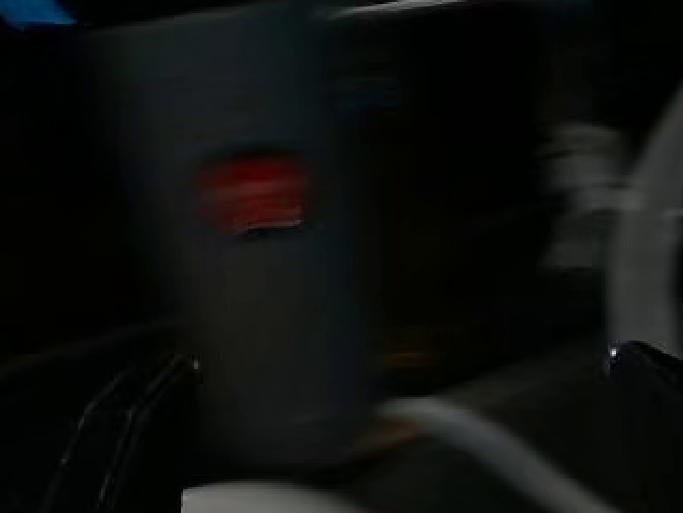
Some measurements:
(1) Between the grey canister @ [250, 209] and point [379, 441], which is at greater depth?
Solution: point [379, 441]
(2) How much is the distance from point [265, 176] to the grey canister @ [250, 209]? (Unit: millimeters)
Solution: 18 mm
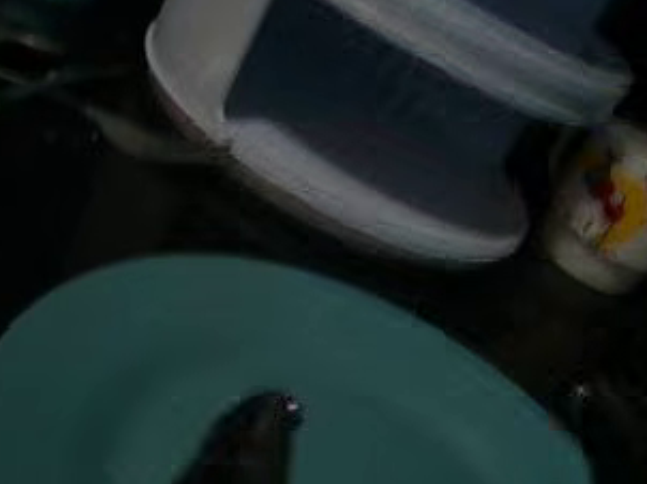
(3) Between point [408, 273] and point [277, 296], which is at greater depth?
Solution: point [408, 273]
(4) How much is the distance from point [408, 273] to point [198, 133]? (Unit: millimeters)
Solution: 116 mm
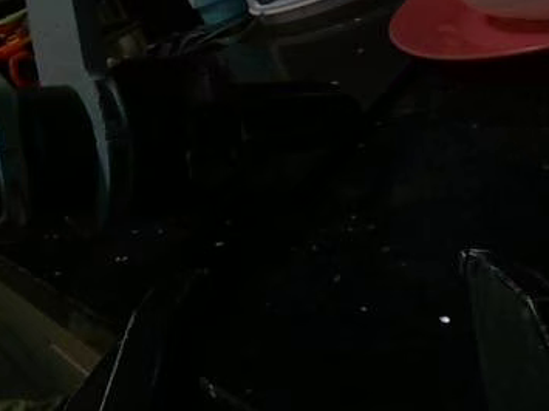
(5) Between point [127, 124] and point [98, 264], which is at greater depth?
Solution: point [98, 264]
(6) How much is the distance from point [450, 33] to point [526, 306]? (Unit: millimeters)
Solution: 274 mm
